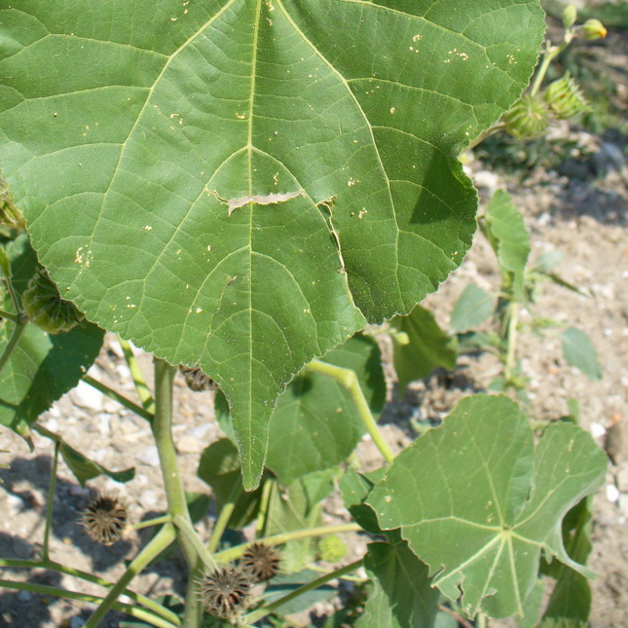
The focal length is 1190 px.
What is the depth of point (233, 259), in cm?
31.8
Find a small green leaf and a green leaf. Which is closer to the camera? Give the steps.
Small green leaf: at (489, 499), depth ≈ 42.0 cm
Green leaf: at (250, 99), depth ≈ 32.9 cm
Comparison: 32.9 < 42.0
Answer: green leaf
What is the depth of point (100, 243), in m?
0.311
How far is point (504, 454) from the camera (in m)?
0.425
